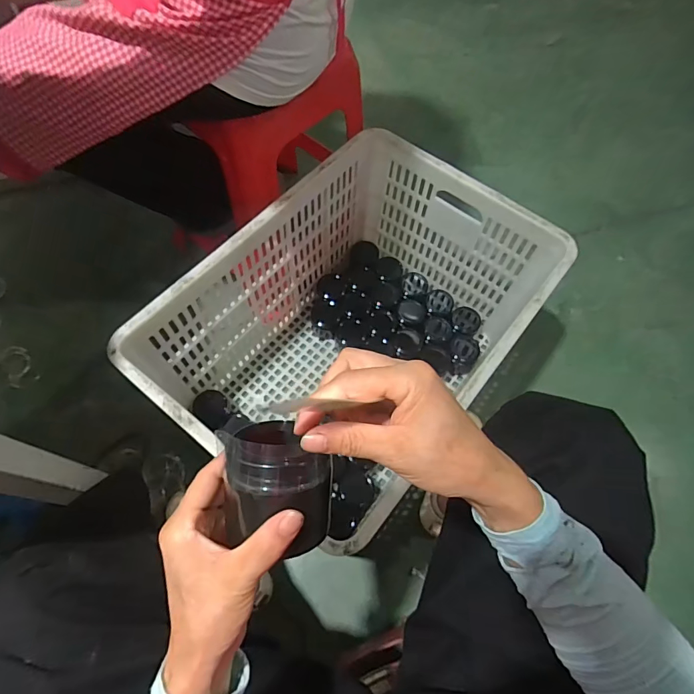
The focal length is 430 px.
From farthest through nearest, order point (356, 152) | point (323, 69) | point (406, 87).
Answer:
point (406, 87), point (356, 152), point (323, 69)

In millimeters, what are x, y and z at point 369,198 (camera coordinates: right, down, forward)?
(46, -306, 888)

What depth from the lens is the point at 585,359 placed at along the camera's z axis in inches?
40.76

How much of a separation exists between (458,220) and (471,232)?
0.030 m

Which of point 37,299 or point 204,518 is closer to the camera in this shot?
point 204,518

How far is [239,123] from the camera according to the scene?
2.050 feet

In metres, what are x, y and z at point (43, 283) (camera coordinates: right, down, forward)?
(-0.691, -0.145, 0.982)

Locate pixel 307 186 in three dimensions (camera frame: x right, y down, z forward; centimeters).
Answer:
(-6.6, -26.4, 71.2)

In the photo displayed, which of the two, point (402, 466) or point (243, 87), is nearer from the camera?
point (402, 466)

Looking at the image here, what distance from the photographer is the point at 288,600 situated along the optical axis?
0.743m

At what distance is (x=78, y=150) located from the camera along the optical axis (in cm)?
61.9

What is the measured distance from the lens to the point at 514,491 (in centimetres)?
24.1

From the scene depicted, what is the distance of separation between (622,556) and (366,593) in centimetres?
46.7

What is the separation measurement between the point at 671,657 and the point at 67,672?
1.440 feet

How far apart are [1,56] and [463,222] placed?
2.324ft

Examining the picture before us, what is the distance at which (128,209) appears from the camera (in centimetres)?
100.4

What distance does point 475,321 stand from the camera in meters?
0.941

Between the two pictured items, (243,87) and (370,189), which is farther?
(370,189)

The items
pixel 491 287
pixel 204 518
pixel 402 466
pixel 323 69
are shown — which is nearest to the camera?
pixel 402 466

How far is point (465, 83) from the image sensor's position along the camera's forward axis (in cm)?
131.9

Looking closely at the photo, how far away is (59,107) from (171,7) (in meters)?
0.213

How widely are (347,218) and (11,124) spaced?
21.76 inches

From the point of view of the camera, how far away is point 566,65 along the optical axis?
4.153 feet
